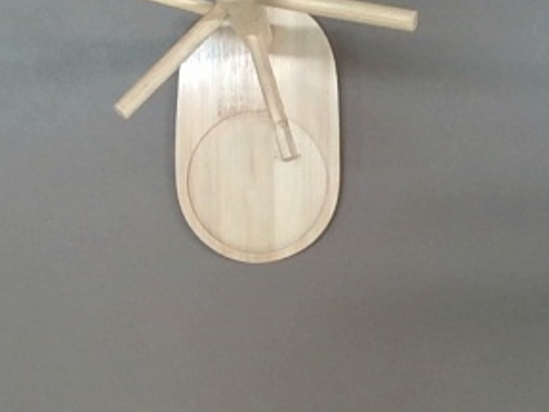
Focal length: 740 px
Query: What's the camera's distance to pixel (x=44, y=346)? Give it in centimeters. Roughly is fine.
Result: 65 centimeters
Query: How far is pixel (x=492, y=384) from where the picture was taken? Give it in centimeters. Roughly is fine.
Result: 65 centimeters
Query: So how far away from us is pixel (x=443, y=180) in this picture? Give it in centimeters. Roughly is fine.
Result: 63 centimeters
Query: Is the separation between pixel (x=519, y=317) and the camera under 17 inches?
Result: no
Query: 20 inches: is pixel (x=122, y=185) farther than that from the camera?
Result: yes
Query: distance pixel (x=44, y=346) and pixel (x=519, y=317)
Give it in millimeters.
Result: 418 millimeters
